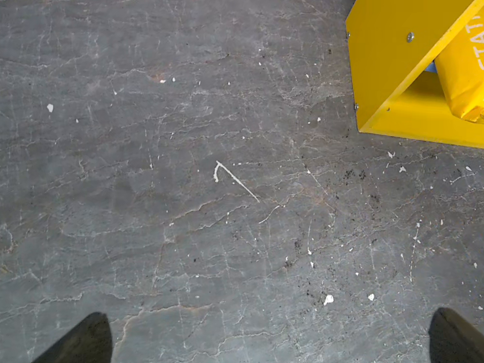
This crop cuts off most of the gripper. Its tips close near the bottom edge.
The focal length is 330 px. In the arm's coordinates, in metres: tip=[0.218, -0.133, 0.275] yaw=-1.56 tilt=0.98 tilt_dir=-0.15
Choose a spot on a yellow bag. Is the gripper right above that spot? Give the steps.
Yellow bag: pixel (481, 75)
Where the gripper would land: (208, 337)
Error right in the picture ≈ 0.214 m
Error up in the picture ≈ 0.191 m
Picture right, in the arm's axes = (cos(yaw), sin(yaw)) = (cos(-1.56), sin(-1.56)) = (0.011, -1.000)
Picture up, in the arm's axes = (-sin(yaw), cos(yaw)) = (1.000, 0.011)
Move = error right × picture right + error up × picture up = 0.214 × (0.011, -1.000) + 0.191 × (1.000, 0.011) = (0.193, -0.212) m
New position = tip + move = (0.218, -0.133) + (0.193, -0.212) = (0.411, -0.345) m
Length of the move = √(0.193² + (-0.212)²) = 0.287 m
Lined up (within 0.02 m)? 0.287 ≥ 0.02, so no
